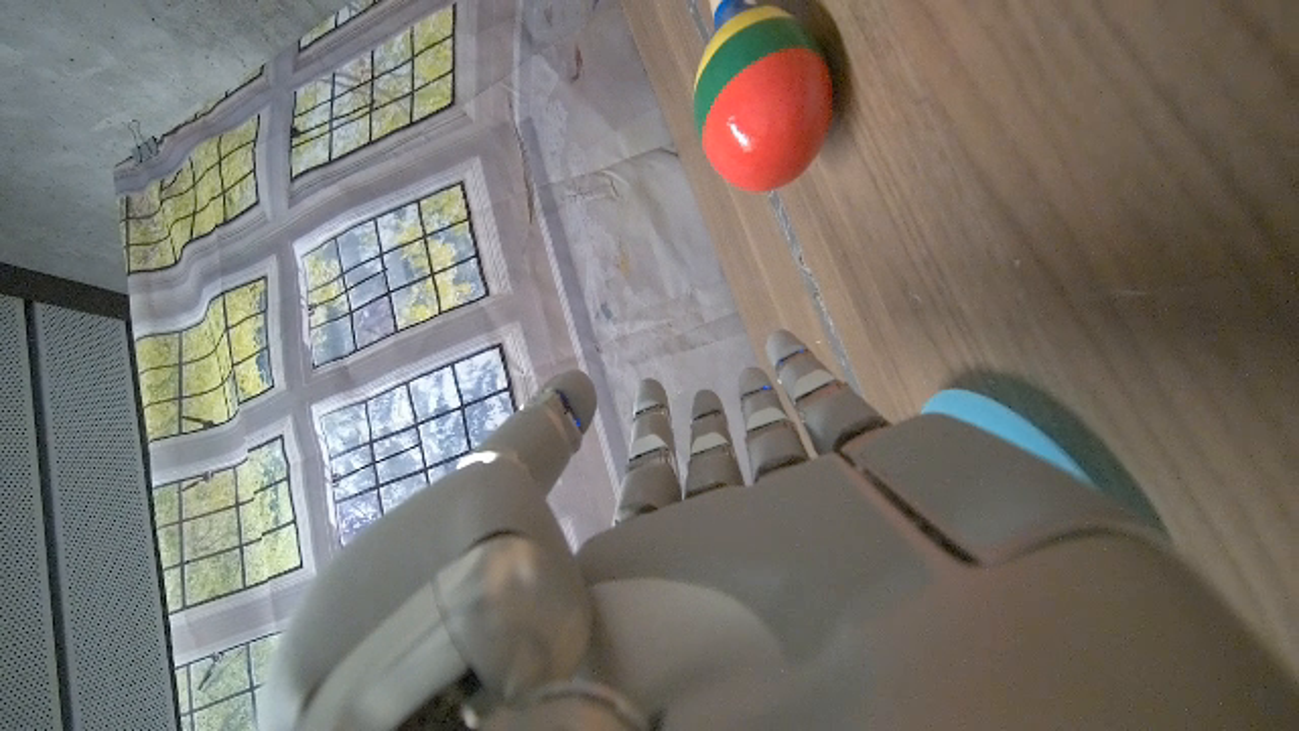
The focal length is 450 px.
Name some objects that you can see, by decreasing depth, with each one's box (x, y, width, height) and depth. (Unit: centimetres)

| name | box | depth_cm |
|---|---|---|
| window print curtain | [116, 0, 637, 729] | 63.9 |
| red maraca | [694, 0, 138, 191] | 17.4 |
| light blue object | [921, 390, 177, 99] | 15.2 |

